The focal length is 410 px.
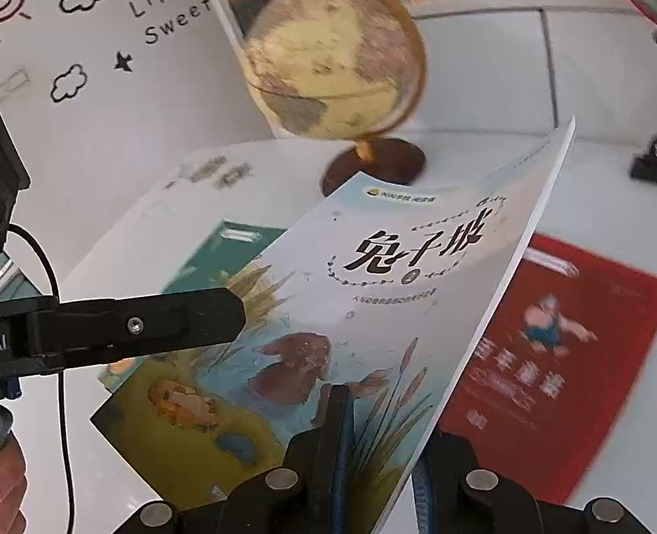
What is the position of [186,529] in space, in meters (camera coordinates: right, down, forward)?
(-0.031, 0.052, 0.067)

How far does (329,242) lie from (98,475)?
1.097 ft

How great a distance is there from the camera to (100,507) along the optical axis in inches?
11.50

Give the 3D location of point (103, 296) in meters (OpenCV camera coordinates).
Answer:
(-0.356, 0.040, 0.576)

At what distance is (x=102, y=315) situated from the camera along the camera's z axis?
10.4 cm

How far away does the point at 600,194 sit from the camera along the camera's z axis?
0.345 meters

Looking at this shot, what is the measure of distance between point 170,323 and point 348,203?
0.125m

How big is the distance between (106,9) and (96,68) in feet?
0.887

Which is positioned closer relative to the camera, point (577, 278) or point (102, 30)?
point (577, 278)

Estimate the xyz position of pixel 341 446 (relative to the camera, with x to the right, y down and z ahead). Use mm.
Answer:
(2, 42, 91)

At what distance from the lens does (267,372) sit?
0.167m

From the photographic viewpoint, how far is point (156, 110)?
5.272 ft

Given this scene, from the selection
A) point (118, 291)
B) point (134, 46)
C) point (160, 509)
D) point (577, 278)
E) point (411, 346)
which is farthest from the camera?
point (134, 46)

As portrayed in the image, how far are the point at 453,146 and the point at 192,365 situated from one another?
0.444m

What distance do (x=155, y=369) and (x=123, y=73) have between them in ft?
5.668

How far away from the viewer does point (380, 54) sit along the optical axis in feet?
1.148

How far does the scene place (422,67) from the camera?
377 mm

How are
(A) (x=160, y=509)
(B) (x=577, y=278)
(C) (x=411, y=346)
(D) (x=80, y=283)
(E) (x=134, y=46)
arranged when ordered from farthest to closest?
(E) (x=134, y=46)
(D) (x=80, y=283)
(B) (x=577, y=278)
(C) (x=411, y=346)
(A) (x=160, y=509)

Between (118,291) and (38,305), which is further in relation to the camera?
(118,291)

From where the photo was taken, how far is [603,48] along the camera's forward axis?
0.329 metres

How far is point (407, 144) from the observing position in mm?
507

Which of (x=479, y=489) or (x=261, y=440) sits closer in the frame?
(x=479, y=489)

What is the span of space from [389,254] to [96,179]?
5.418 feet
